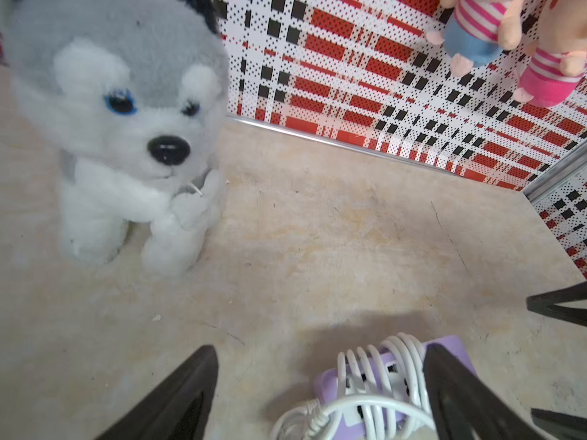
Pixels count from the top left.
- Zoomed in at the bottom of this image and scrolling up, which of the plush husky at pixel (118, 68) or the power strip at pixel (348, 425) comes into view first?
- The power strip.
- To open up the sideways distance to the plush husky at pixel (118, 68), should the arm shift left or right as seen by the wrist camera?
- Right.
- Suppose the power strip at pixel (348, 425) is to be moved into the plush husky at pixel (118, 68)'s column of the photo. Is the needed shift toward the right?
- No.
